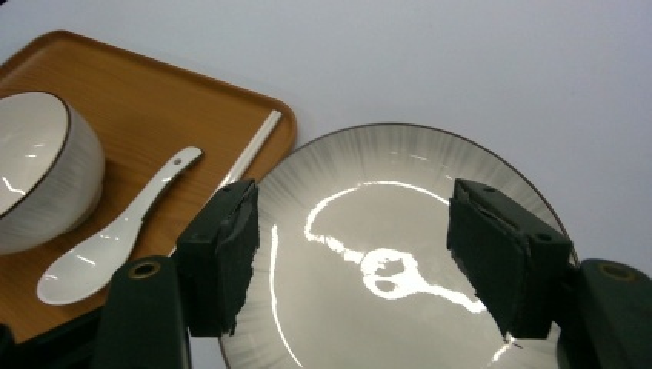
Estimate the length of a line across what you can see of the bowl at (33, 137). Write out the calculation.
True size ~ 10.1 cm
Opposite edges: (52, 94), (52, 237)
Apparent size = 237 - 94 = 143 px
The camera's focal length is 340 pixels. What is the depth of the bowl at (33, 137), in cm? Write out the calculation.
Distance = focal length * true size / apparent size = 340 * 10.1 / 143 = 24.0 cm
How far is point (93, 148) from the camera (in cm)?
22.8
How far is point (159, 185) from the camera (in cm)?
24.1
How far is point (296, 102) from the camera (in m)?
0.280
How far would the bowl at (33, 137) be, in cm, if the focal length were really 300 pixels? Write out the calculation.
Distance = focal length * true size / apparent size = 300 * 10.1 / 143 = 21.2 cm
